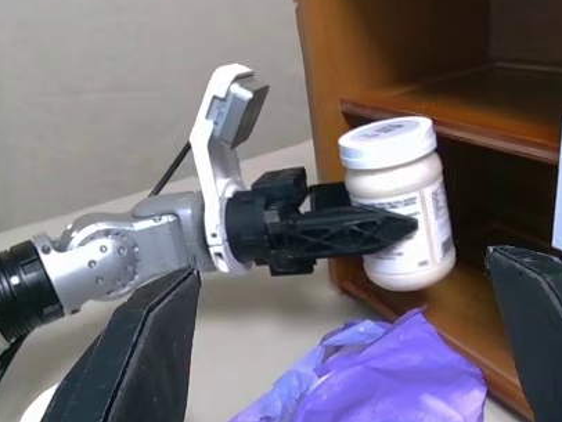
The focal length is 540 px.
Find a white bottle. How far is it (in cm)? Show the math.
Pixel: (391, 162)
Edge pixels: (381, 121), (419, 288)
Size in the image = √((419 - 381)² + (288 - 121)²) = 171 px
Physical size ≈ 10.6 cm
Distance = focal length × physical size / size in the image = 540 × 10.6 / 171 = 33.5 cm
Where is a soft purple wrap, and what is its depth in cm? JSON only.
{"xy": [382, 388], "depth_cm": 26.2}
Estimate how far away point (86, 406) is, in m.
0.069
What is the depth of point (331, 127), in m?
0.409
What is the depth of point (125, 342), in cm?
8.0
